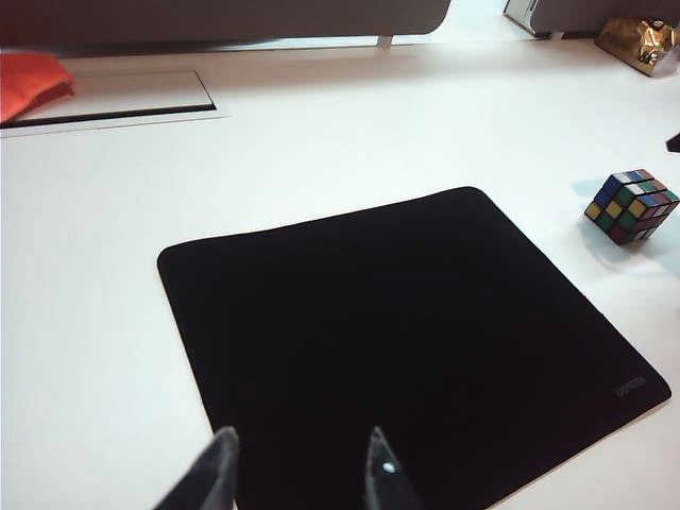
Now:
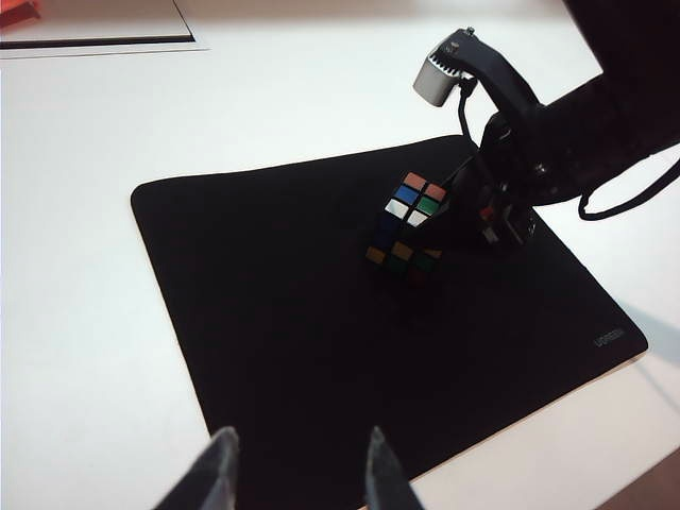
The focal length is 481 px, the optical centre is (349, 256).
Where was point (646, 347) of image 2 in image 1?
[669, 396]
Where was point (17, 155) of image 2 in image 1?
[52, 223]
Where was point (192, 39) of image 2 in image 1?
[214, 108]
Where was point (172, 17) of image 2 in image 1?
[196, 88]
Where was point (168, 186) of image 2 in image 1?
[192, 247]
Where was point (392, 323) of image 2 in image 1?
[409, 376]
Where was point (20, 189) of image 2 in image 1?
[54, 255]
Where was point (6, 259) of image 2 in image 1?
[40, 323]
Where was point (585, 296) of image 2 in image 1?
[604, 344]
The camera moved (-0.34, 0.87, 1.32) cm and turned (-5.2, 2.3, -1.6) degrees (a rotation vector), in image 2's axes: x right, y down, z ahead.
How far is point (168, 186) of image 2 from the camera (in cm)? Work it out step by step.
Match in image 1: (192, 247)
Lens distortion: small
Corrected for the turn = (192, 247) rotated by (5.2, -2.3, 1.6) degrees = (170, 198)
Disparity in y = 198 - 186 = 12 px
Pixels from centre = 198 - 256 = -58 px
Depth = (focal length * move down - pixels from centre * move ahead) / disparity = (481 * 0.87 - (-58) * 1.32) / 12 = (418.47 - (-76.56)) / 12 = 495.03 / 12 = 41.3 cm
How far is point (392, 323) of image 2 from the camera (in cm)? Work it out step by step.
Match in image 1: (409, 376)
Lens distortion: small
Corrected for the turn = (409, 376) rotated by (5.2, -2.3, 1.6) degrees = (386, 331)
Disparity in y = 331 - 323 = 8 px, too small to triangulate
Depth ≈ 37.4 cm
